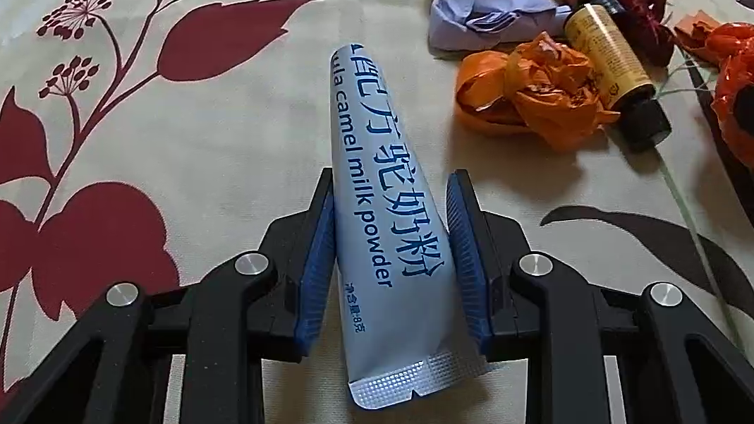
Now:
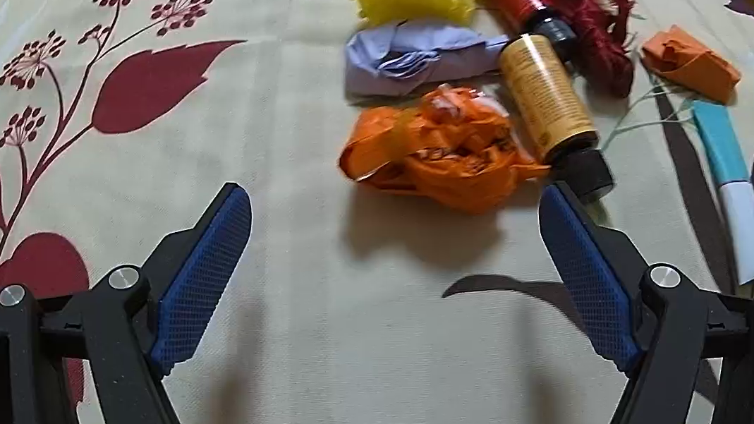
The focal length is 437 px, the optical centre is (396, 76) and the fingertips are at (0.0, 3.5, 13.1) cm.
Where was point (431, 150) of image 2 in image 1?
[539, 85]
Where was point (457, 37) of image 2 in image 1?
[532, 2]
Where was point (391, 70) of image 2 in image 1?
[479, 26]
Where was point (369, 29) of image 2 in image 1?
out of view
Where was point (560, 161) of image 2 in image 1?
[625, 109]
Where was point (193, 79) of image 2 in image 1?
[272, 30]
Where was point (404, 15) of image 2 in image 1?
out of view
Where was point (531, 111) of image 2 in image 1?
[600, 67]
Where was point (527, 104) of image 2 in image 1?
[595, 61]
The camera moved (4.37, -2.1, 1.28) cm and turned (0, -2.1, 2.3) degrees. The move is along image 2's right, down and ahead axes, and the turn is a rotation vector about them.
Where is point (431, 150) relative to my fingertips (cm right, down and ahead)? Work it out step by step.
Same point in image 1: (539, 85)
Lens distortion: small
Without the rotation = (539, 85) rotated by (0, 2.1, -2.3) degrees = (557, 79)
Disparity in x = 557 − 431 = 126 px
Pixels from centre = 557 − 396 = 161 px
Depth = (focal length × move right − pixels from centre × move ahead) ÷ disparity = (437 × 4.37 − 161 × 1.28) ÷ 126 = (1909.69 − 206.08) ÷ 126 = 1703.61 ÷ 126 = 13.5 cm
Right of the camera = (x − centre x) × depth ÷ focal length = (431 − 396) × 13.5 ÷ 437 = 1.1 cm
Down from the camera = (y − centre y) × depth ÷ focal length = (150 − 76) × 13.5 ÷ 437 = 2.3 cm
From the fingertips = (right, down, depth) − fingertips = (1.1, 2.3, 13.5) − (0.0, 3.5, 13.1) = (1.1, -1.2, 0.4) cm
Between the fingers? maybe
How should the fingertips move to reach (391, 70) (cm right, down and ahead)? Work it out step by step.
Same point in image 1: (479, 26)
Lens distortion: small
Without the rotation = (479, 26) rotated by (0, 2.1, -2.3) degrees = (494, 22)
Disparity in x = 494 − 391 = 103 px
Pixels from centre = 494 − 396 = 98 px
Depth = (focal length × move right − pixels from centre × move ahead) ÷ disparity = (437 × 4.37 − 98 × 1.28) ÷ 103 = (1909.69 − 125.44) ÷ 103 = 1784.25 ÷ 103 = 17.3 cm
Right of the camera = (x − centre x) × depth ÷ focal length = (391 − 396) × 17.3 ÷ 437 = -0.2 cm
Down from the camera = (y − centre y) × depth ÷ focal length = (70 − 76) × 17.3 ÷ 437 = -0.2 cm
From the fingertips = (right, down, depth) − fingertips = (-0.2, -0.2, 17.3) − (0.0, 3.5, 13.1) = (-0.2, -3.7, 4.2) cm
Between the fingers? no
